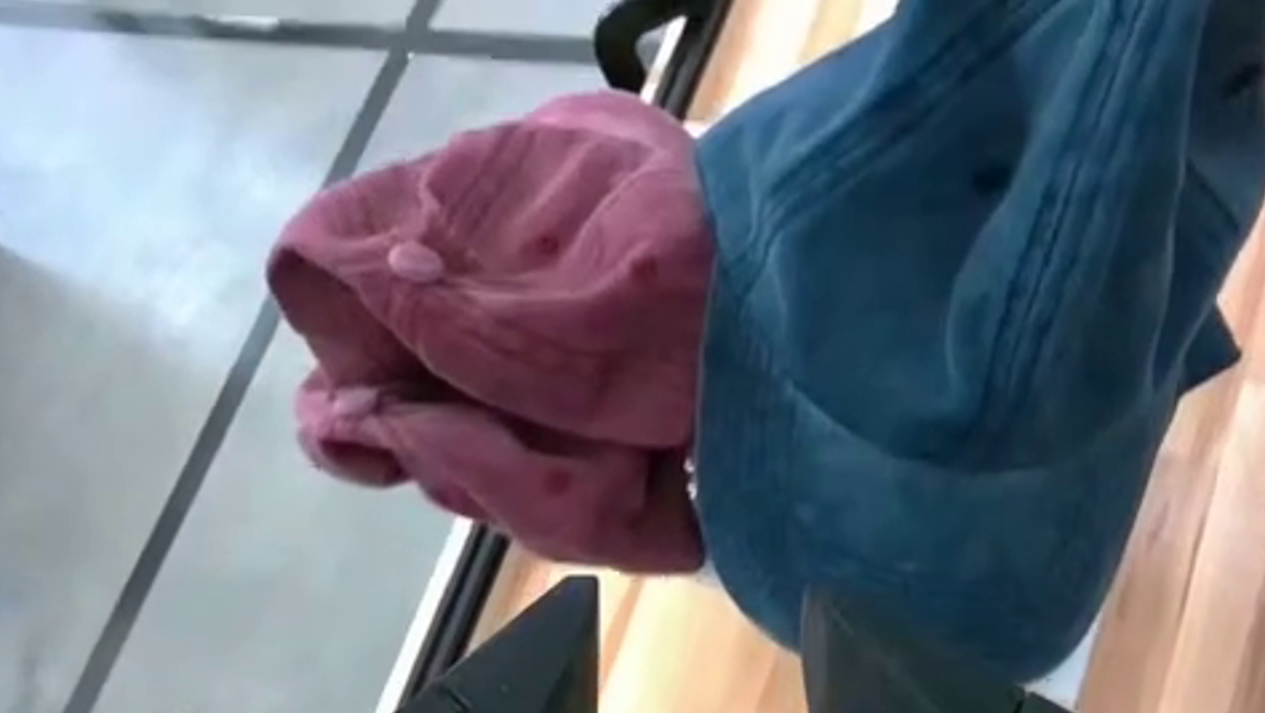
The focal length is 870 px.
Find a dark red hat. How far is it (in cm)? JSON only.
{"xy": [500, 332], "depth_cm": 26.6}
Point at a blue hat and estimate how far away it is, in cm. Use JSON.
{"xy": [970, 313], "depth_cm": 22.8}
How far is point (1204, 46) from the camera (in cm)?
20.9
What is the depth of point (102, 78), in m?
2.46
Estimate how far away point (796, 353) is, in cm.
25.9
